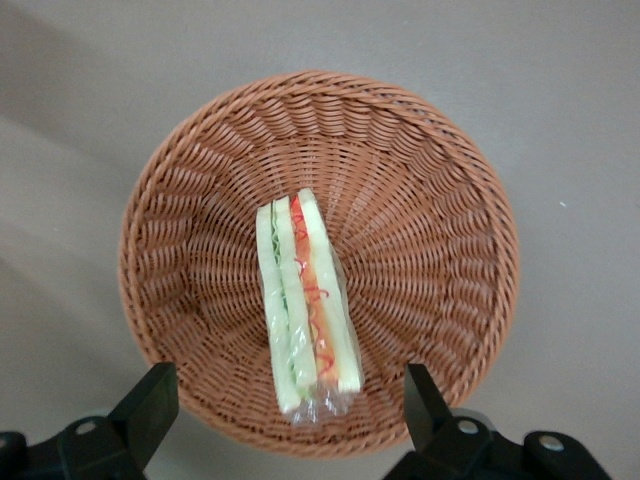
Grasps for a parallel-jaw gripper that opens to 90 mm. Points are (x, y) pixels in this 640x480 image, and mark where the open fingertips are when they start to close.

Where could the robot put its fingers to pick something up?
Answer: [[251, 360], [375, 328]]

